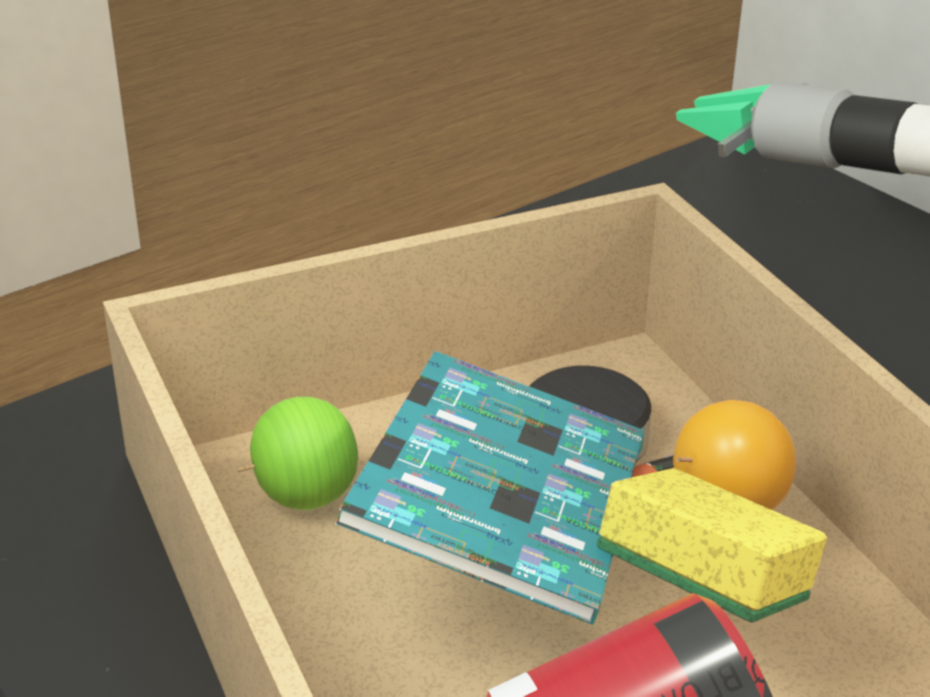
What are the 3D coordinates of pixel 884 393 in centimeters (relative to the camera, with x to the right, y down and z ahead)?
(24.0, 2.6, 83.9)

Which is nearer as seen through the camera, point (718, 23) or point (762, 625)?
point (762, 625)

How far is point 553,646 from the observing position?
2.717 feet

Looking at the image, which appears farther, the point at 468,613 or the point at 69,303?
the point at 69,303

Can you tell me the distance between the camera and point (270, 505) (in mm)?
928

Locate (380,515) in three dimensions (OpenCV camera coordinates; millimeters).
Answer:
(-43, 85, 748)

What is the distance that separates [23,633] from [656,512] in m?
0.368

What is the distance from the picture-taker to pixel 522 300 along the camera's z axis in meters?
1.030

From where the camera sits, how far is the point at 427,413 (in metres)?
0.853

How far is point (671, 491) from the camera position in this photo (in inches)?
30.57

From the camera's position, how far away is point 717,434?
32.56 inches

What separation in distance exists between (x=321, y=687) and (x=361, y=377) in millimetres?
263

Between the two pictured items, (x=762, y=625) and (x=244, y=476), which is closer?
(x=762, y=625)

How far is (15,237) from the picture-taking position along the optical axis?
228.9 cm

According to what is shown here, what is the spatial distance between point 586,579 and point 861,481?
22.0 centimetres

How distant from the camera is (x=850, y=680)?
2.654 ft

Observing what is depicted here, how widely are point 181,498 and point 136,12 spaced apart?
2747 millimetres
